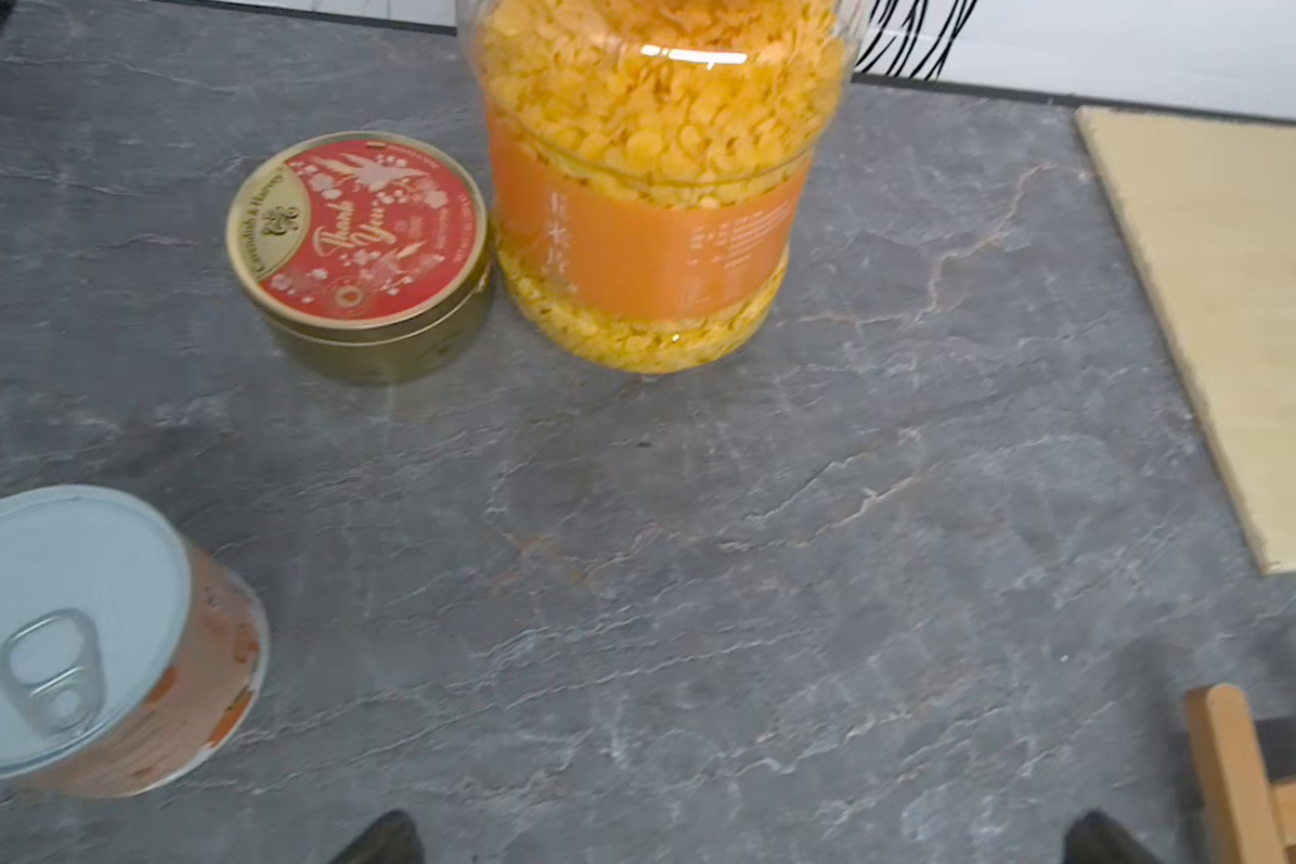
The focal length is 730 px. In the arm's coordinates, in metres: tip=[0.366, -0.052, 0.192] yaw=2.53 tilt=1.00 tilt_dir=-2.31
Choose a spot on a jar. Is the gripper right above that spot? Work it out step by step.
Jar: pixel (660, 139)
Where the gripper would land: (645, 857)
Error right in the picture ≈ -0.017 m, after correcting for the viewing angle (in raw pixels, the point is right of the landing spot)
Error up in the picture ≈ 0.183 m
Picture right, in the arm's axes = (cos(yaw), sin(yaw)) = (cos(2.53), sin(2.53)) = (-0.819, 0.574)
Picture up, in the arm's axes = (-sin(yaw), cos(yaw)) = (-0.574, -0.819)
Move = error right * picture right + error up * picture up = -0.017 * (-0.819, 0.574) + 0.183 * (-0.574, -0.819) = (-0.091, -0.160) m
New position = tip + move = (0.366, -0.052) + (-0.091, -0.160) = (0.275, -0.212) m
Distance to move = sqrt((-0.091)^2 + (-0.160)^2) = 0.184 m
Lined up (within 0.02 m)? 0.184 >= 0.02, so no
